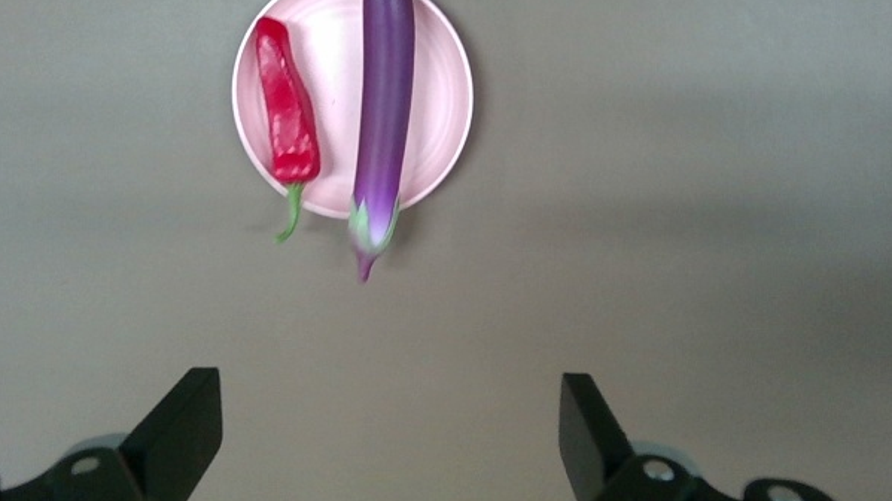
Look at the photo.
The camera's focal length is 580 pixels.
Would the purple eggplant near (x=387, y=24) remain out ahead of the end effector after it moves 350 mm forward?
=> no
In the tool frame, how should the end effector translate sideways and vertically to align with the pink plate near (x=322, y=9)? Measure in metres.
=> left by 0.077 m, then up by 0.181 m
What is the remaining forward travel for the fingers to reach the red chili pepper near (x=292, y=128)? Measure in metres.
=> 0.304 m
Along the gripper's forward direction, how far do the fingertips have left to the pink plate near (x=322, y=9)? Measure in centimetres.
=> 32.6 cm
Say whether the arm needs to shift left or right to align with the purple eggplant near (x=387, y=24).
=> left
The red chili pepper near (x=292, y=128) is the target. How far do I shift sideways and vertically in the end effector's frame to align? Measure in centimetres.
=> left by 9.8 cm, then up by 8.3 cm
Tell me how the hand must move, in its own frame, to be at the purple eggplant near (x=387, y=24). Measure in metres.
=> left by 0.019 m, then up by 0.157 m, then forward by 0.265 m
